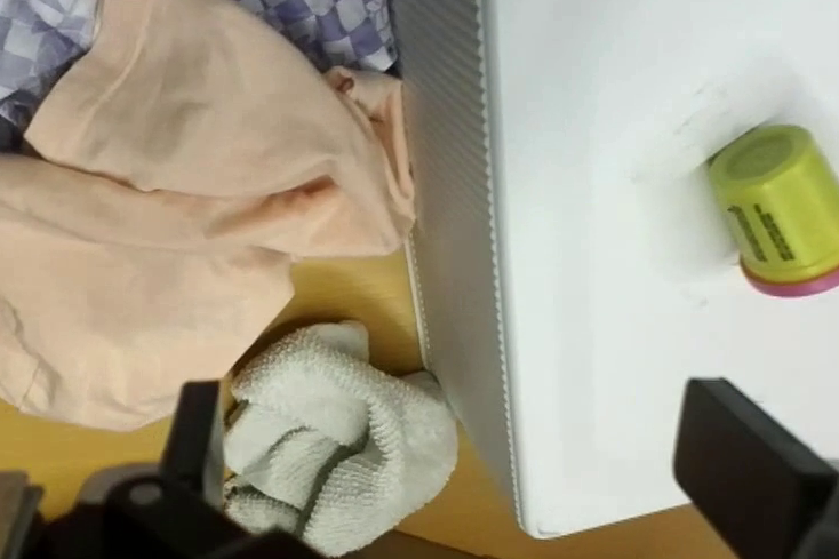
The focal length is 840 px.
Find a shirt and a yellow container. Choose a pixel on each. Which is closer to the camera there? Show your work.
Shirt: pixel (136, 266), depth ≈ 41.8 cm
Yellow container: pixel (790, 205), depth ≈ 31.3 cm
Depths: 31.3 < 41.8
Answer: yellow container
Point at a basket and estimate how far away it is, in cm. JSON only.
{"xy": [605, 368], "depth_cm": 38.9}
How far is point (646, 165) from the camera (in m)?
0.33
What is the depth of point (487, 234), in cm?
35.2
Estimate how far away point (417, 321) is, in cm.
54.6
